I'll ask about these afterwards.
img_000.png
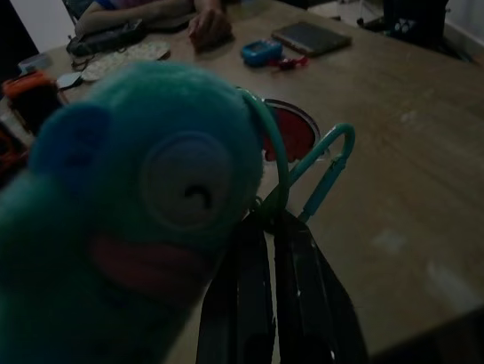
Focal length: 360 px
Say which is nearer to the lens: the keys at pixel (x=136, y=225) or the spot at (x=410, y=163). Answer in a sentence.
It's the keys at pixel (x=136, y=225).
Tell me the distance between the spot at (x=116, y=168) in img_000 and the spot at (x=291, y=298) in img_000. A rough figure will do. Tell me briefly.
Roughly 5 centimetres in a straight line.
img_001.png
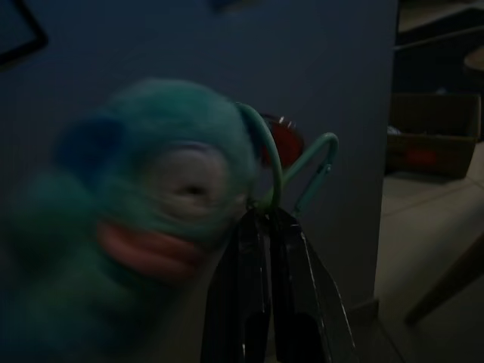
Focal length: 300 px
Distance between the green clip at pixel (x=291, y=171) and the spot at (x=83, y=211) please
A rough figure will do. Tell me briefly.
About 7 centimetres.
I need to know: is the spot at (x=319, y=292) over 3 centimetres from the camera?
yes
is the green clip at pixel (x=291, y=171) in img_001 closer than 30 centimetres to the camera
yes
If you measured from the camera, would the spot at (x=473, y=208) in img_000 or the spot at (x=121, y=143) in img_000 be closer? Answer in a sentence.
That's the spot at (x=121, y=143) in img_000.
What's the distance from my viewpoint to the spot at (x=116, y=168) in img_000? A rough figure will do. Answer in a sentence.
The depth is 8 centimetres.
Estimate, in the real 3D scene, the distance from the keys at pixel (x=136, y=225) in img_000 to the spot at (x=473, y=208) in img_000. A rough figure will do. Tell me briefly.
24 centimetres
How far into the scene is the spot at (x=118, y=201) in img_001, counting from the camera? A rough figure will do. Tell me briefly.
Looks like 10 centimetres.
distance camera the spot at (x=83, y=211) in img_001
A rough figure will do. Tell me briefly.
Maybe 10 centimetres.
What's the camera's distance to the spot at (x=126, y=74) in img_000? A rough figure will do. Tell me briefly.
Somewhere near 9 centimetres.
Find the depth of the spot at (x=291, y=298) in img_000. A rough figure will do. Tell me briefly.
7 centimetres from the camera.
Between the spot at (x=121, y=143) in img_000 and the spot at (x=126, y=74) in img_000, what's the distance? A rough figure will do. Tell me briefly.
Close to 2 centimetres.
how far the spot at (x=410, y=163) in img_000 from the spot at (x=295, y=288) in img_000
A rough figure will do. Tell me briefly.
Just about 26 centimetres.
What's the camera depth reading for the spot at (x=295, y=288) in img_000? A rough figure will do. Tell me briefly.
Roughly 7 centimetres.
